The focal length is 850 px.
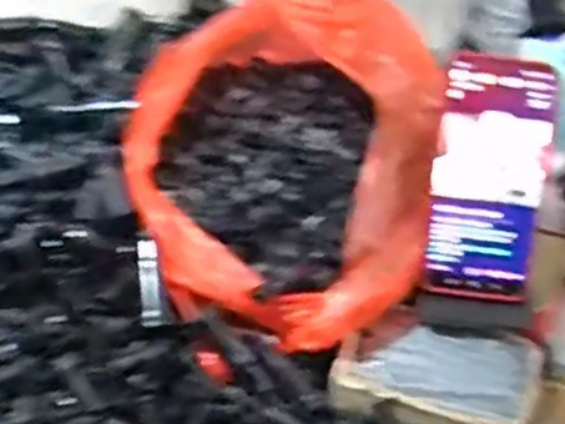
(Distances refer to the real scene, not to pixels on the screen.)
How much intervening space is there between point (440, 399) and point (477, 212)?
13.3 cm

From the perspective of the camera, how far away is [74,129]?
2.255 feet

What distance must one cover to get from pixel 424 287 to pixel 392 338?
43mm

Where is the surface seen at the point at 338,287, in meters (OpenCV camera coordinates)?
(0.037, 0.050, 0.556)

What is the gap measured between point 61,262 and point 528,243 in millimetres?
309

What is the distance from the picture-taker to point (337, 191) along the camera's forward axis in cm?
60.9

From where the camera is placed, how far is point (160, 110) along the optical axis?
0.618 metres

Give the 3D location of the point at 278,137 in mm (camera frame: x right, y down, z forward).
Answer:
(-2, -55, 641)

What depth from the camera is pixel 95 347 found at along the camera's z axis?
0.547m

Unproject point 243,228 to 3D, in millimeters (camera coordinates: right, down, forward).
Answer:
(-25, 12, 591)

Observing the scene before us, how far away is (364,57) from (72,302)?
0.254 m

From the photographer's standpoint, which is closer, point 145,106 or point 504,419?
point 504,419

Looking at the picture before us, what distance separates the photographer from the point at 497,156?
56.7 centimetres

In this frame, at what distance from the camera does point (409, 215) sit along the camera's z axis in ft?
1.899

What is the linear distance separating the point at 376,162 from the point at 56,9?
0.394 metres

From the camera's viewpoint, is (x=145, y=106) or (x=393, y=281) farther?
(x=145, y=106)

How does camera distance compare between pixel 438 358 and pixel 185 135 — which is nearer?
pixel 438 358

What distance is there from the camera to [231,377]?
1.819ft

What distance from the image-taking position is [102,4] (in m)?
0.832

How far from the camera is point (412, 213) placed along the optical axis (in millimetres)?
579

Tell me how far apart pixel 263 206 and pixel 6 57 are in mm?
292
